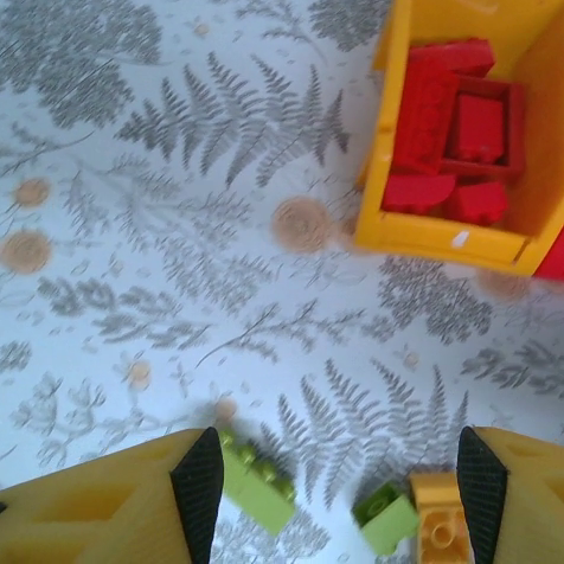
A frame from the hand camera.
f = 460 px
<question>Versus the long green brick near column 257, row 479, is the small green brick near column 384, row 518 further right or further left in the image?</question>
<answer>right</answer>
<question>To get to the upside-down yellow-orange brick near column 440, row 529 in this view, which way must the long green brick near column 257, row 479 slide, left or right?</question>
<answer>right</answer>
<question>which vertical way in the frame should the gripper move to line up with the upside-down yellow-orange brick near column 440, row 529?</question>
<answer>down</answer>
